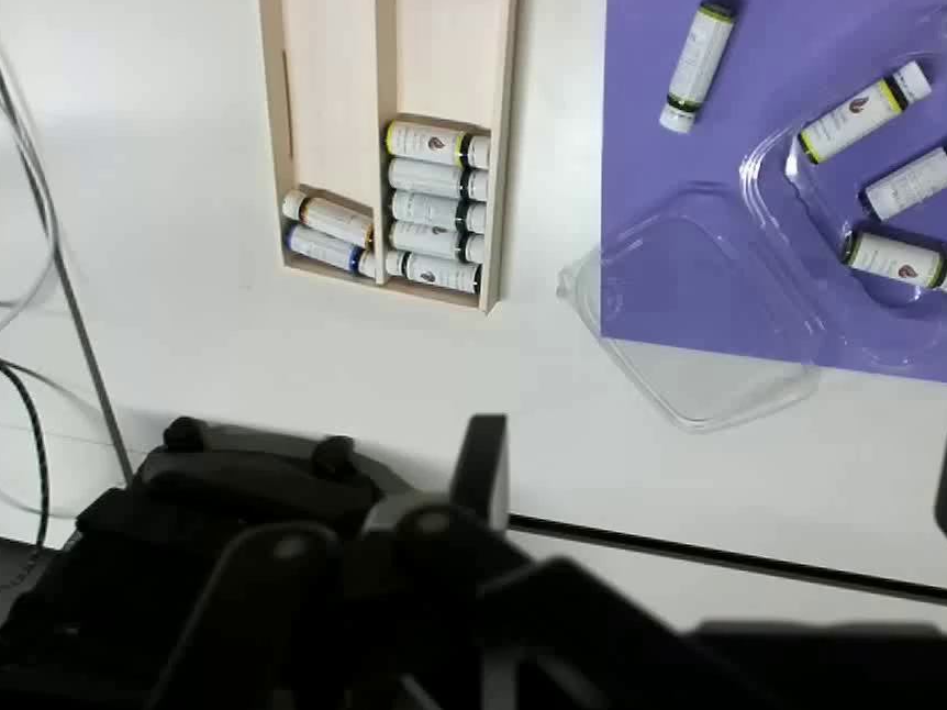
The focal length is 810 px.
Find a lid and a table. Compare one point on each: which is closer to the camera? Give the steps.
Lid: pixel (704, 312), depth ≈ 60.6 cm
Table: pixel (200, 339), depth ≈ 73.9 cm
Compare the depths: 60.6 < 73.9
Answer: lid
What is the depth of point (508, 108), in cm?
56.1
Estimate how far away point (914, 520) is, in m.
0.651
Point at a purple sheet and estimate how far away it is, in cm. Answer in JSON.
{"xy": [644, 192], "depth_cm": 57.2}
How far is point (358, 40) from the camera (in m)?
0.563
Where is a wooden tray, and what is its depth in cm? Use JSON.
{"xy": [435, 42], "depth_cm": 55.6}
